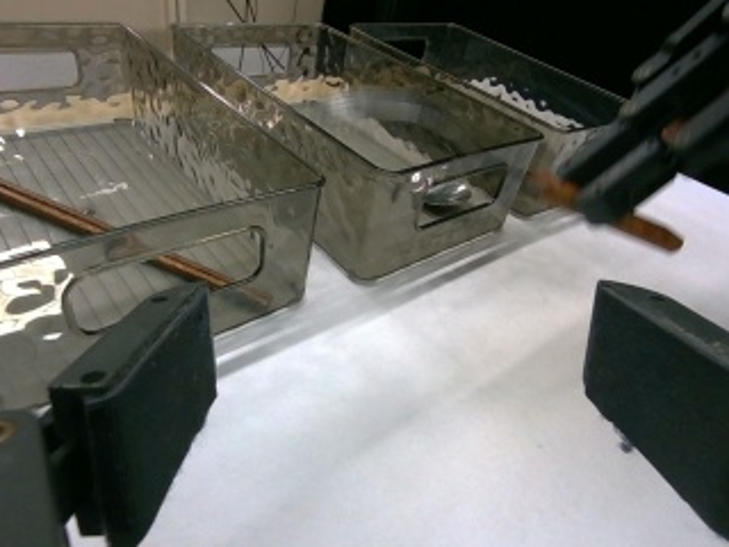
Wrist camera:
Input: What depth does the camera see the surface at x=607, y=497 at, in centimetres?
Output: Close to 21.4 centimetres.
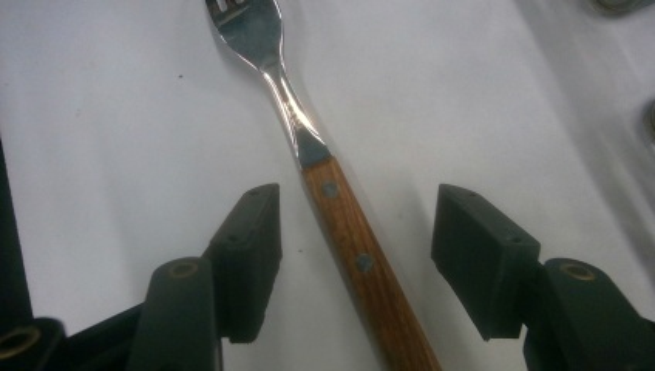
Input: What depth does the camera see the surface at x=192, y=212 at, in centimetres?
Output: Close to 12.8 centimetres.
